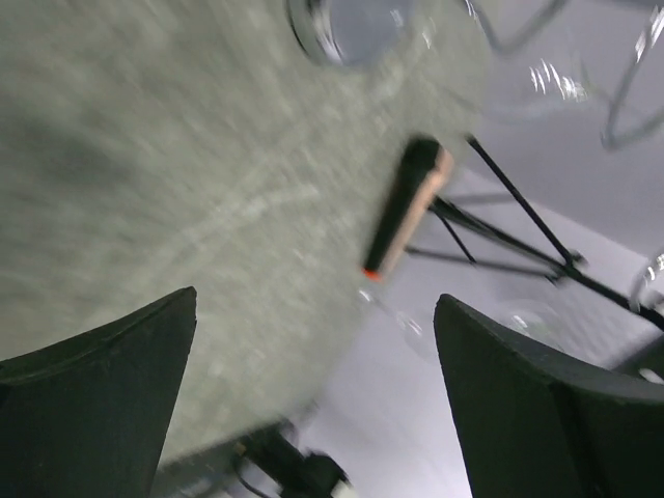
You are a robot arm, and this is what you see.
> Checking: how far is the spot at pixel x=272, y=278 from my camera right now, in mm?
399
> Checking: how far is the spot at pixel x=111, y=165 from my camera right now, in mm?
186
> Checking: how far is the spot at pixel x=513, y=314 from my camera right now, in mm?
944
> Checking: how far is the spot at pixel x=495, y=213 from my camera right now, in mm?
1015
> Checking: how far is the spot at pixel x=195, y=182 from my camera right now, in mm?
239
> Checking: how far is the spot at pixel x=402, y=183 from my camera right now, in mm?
548
